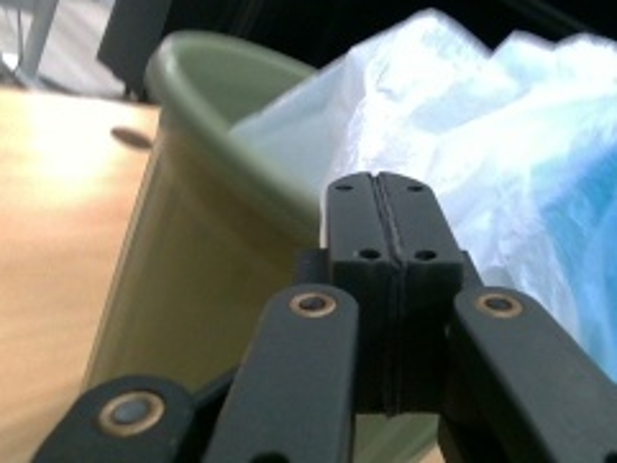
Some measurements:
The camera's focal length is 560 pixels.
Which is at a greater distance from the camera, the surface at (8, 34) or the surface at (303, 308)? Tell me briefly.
Probably the surface at (8, 34).
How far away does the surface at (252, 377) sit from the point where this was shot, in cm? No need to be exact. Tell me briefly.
6 centimetres or so.
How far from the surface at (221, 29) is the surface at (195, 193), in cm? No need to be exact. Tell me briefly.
Estimated: 175 centimetres.
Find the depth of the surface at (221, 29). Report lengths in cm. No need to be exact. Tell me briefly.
179 centimetres, roughly.
